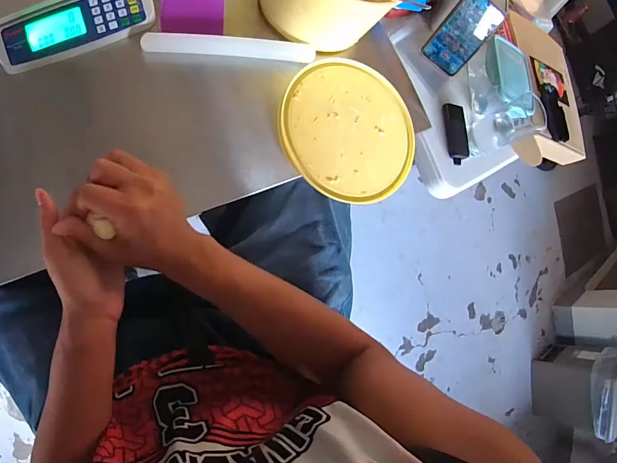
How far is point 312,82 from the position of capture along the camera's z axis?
504mm

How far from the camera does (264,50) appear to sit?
484 millimetres

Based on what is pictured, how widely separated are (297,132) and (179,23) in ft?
0.697

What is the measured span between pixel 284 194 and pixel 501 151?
1.459 ft

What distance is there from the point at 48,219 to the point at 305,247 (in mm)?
328

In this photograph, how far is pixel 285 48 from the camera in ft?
1.611

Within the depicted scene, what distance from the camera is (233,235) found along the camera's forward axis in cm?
57.1

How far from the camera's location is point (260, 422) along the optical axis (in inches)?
14.56

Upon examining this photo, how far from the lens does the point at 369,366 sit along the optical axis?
15.52 inches

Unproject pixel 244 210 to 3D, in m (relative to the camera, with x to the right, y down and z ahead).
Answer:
(-0.094, -0.031, 0.579)

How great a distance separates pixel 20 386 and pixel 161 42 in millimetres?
499

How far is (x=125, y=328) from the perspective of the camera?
455 millimetres

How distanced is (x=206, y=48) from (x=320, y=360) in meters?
0.395

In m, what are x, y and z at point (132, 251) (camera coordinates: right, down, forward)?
(-0.146, 0.018, 0.308)

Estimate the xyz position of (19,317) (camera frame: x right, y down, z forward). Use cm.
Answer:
(-37.2, 12.2, 41.4)

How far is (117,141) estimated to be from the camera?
4.556ft

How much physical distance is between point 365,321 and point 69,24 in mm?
1343

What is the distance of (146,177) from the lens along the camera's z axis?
30.7 centimetres
